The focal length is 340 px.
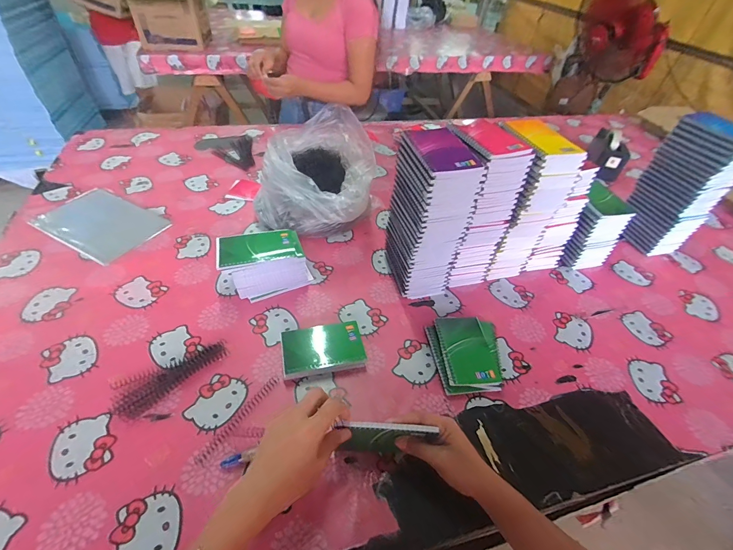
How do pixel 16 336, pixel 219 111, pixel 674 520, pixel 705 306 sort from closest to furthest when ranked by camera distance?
1. pixel 16 336
2. pixel 705 306
3. pixel 674 520
4. pixel 219 111

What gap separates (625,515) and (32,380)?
1786 mm

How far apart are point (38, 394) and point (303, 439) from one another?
43.3 cm

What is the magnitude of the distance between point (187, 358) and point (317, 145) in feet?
1.84

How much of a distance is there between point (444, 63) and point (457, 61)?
92 millimetres

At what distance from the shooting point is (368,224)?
33.92 inches

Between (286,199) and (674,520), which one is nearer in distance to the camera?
(286,199)

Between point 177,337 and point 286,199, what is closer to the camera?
point 177,337

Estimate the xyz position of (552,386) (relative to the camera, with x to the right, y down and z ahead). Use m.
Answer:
(0.317, 0.190, 0.587)

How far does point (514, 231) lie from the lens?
2.163 ft

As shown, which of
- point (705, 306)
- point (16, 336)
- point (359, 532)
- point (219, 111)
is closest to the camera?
point (359, 532)

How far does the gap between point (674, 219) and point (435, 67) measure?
1.89m

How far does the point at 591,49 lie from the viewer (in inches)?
78.34

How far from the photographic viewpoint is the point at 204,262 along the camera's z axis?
72.0cm

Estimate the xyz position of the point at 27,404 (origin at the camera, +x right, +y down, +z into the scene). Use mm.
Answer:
(-489, 186, 496)

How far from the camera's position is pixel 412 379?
1.865 ft

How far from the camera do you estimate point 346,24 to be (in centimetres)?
112.6

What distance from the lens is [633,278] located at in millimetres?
819

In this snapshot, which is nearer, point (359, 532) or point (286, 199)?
point (359, 532)

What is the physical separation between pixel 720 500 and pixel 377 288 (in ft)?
5.97

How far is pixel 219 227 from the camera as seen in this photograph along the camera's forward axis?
0.81m

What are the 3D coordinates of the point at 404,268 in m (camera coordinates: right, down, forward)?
(0.073, -0.013, 0.668)

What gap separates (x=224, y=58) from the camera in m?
1.87
